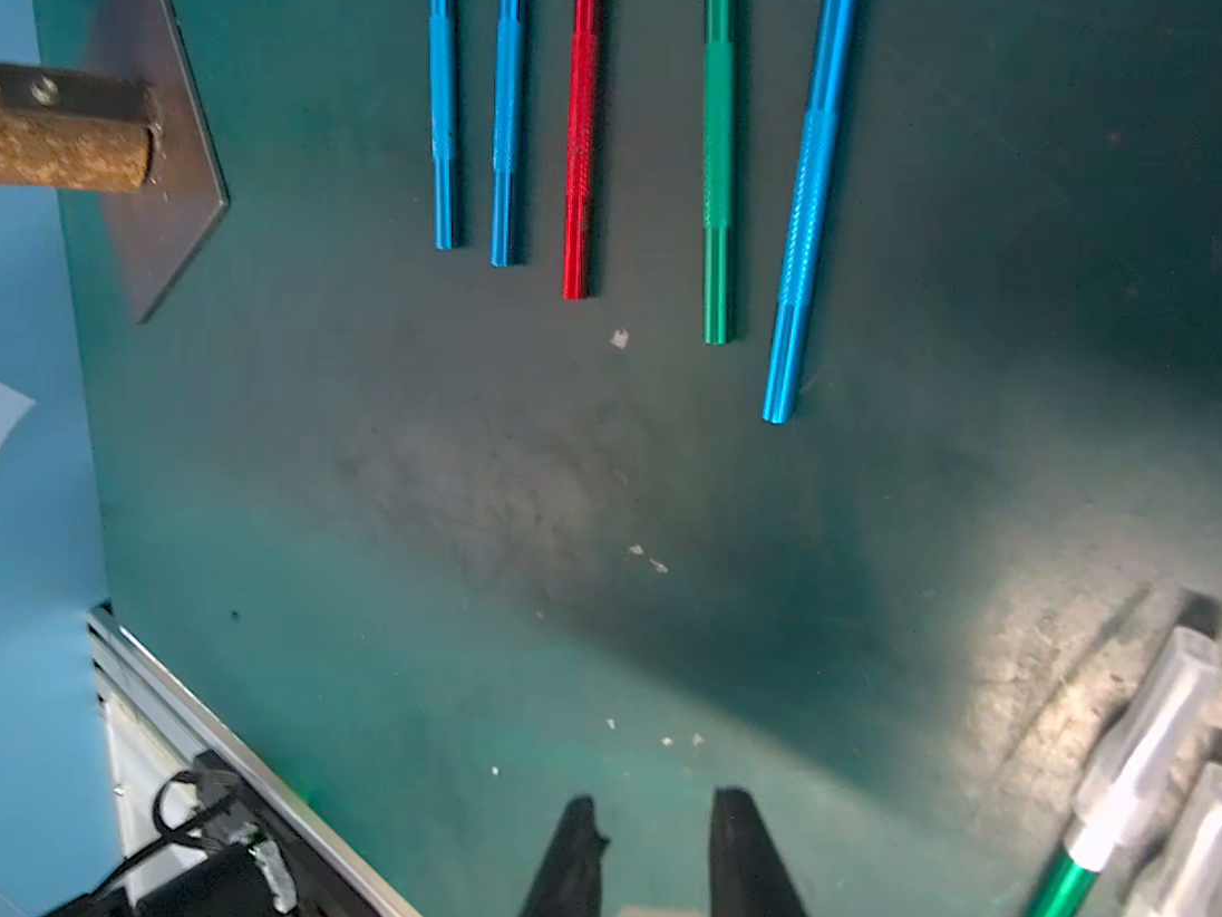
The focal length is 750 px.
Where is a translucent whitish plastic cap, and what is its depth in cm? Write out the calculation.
Location: (1133, 758)
Endpoints: (1081, 866), (1198, 632)
Size in the image = √((1198 − 1081)² + (866 − 632)²) = 262 px
Physical size ≈ 5.1 cm
Depth = focal length × physical size ÷ size in the image = 750 × 5.1 ÷ 262 = 14.6 cm
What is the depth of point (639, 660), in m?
0.228
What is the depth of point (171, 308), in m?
0.404
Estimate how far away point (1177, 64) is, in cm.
12.9
